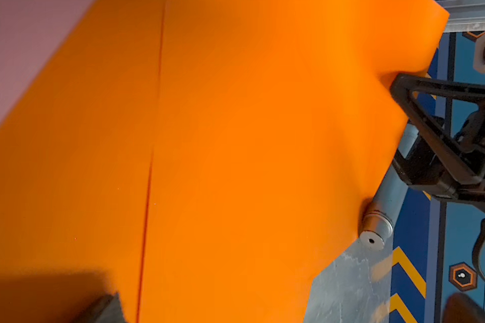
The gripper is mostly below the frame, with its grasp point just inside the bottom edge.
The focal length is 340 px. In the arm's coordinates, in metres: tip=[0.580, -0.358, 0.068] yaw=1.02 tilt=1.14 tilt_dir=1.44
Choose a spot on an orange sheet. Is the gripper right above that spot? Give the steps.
Orange sheet: pixel (256, 137)
Where the gripper would land: (166, 274)
Offset right in the picture: about 0.048 m
Offset up in the picture: about 0.038 m
Picture right, in the arm's axes = (cos(yaw), sin(yaw)) = (cos(1.02), sin(1.02)) = (0.523, 0.852)
Picture up, in the arm's axes = (-sin(yaw), cos(yaw)) = (-0.852, 0.523)
Move = offset right * picture right + offset up * picture up = 0.048 * (0.523, 0.852) + 0.038 * (-0.852, 0.523) = (-0.007, 0.061) m
Target = tip + move = (0.580, -0.358) + (-0.007, 0.061) = (0.573, -0.297) m
Distance to move = sqrt((-0.007)^2 + 0.061^2) = 0.061 m
Lined up (within 0.02 m)? 0.061 >= 0.02, so no
